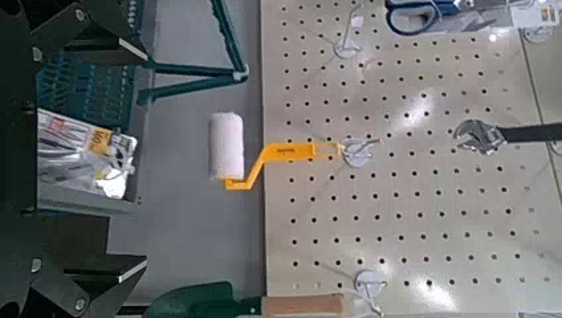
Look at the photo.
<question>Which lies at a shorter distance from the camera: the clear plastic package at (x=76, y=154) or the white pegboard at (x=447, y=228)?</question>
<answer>The clear plastic package</answer>
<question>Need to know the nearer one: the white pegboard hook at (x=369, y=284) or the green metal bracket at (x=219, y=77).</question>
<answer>The green metal bracket</answer>
